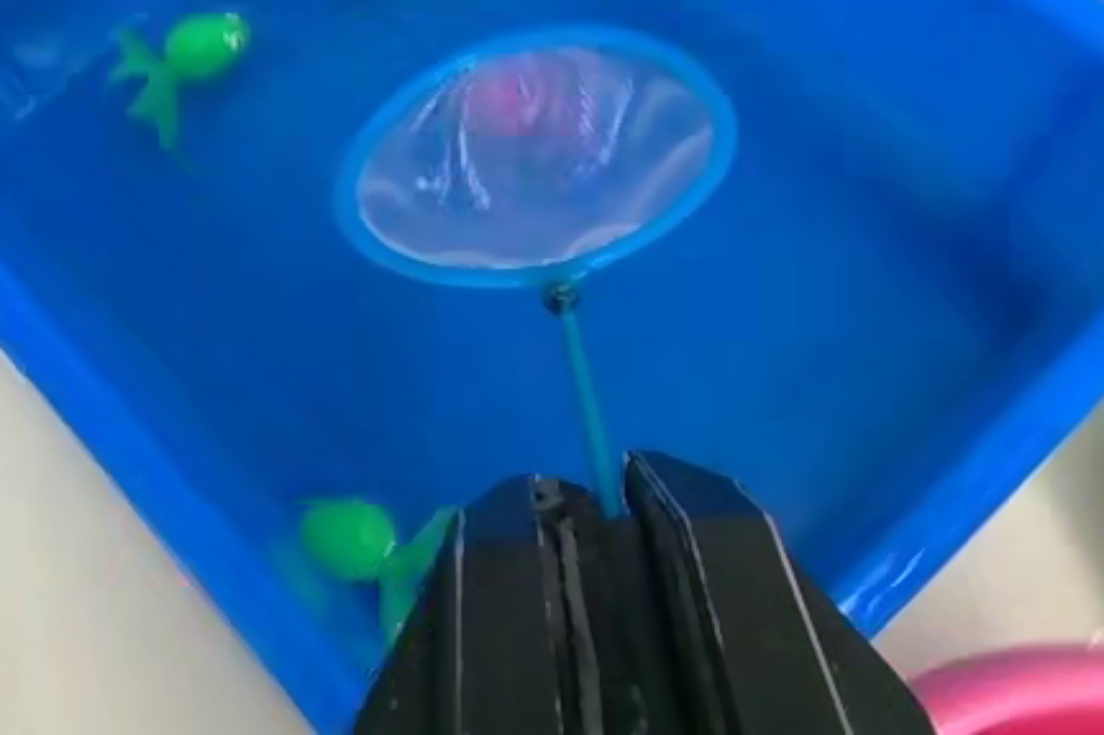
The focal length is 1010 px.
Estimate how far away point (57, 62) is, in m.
0.283
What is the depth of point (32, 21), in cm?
28.7
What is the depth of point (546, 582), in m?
0.069
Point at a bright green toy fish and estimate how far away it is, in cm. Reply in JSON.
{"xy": [206, 47], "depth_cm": 27.2}
